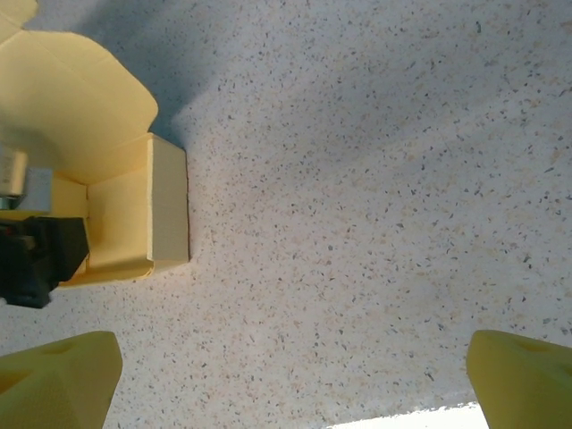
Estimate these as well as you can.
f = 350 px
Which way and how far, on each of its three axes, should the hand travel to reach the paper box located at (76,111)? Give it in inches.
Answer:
6.5 inches left, 1.1 inches up, 8.2 inches forward
